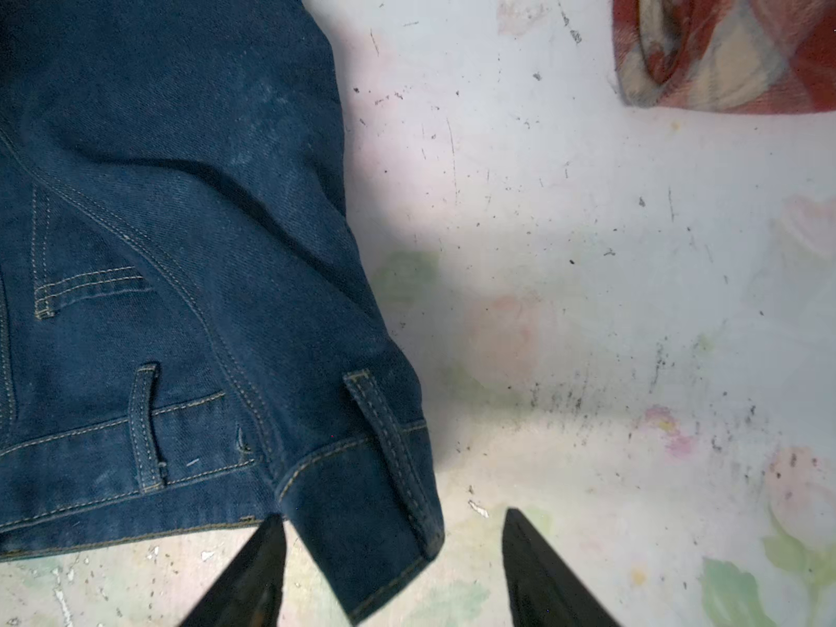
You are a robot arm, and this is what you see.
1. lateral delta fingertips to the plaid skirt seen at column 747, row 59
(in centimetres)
17.3 centimetres to the right.
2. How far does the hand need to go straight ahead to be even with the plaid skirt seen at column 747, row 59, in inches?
5.5 inches.
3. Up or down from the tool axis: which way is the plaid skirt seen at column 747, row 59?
Up.
